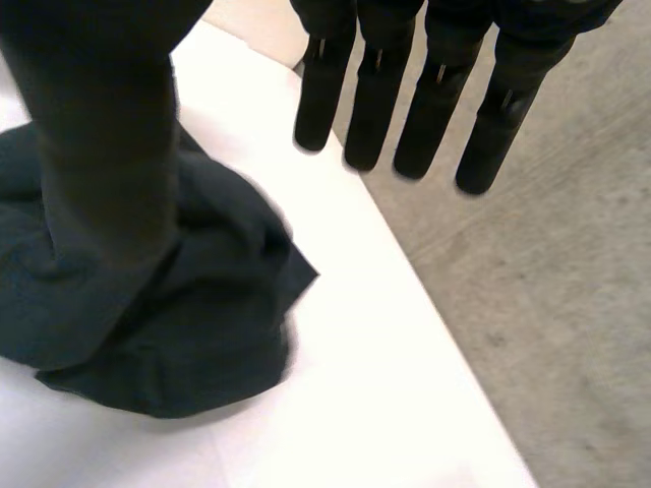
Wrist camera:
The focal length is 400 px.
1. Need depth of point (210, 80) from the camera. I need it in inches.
26.9 in.
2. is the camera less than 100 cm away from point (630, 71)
Yes.
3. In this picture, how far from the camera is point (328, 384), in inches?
18.2 in.
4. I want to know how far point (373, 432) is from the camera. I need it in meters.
0.467 m.
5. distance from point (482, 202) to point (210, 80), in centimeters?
52.9 cm.
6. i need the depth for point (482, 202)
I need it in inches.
28.8 in.
